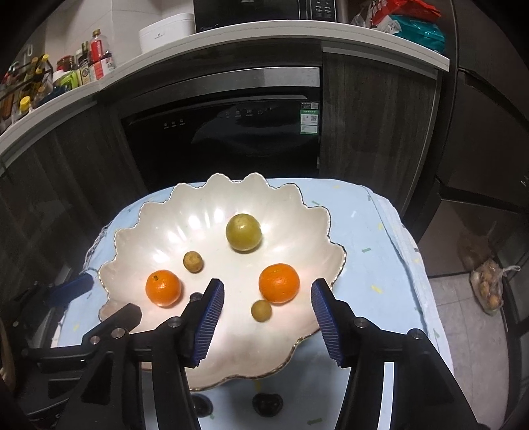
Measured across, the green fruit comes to 4.5 centimeters.
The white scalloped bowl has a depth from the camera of 27.9 centimeters.
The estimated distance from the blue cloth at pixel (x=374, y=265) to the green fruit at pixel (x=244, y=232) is 17.6 centimeters.
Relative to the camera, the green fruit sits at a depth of 24.9 centimeters.
